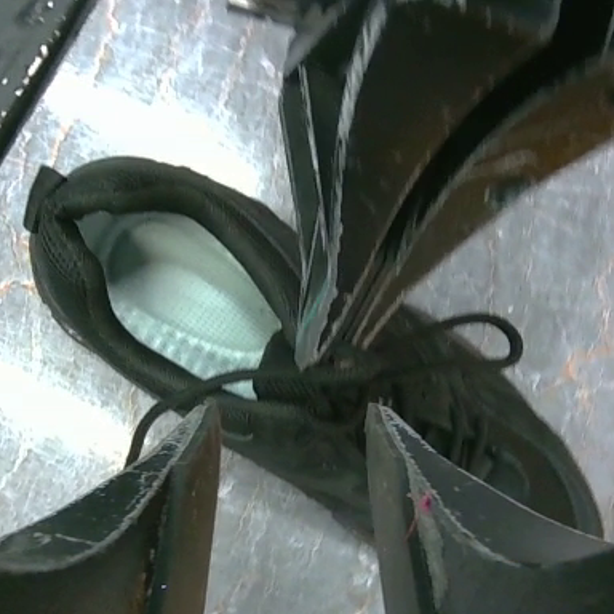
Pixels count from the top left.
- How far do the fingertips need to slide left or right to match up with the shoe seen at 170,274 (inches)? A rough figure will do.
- 2 inches to the left
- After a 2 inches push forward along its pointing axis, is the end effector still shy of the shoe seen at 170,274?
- Yes
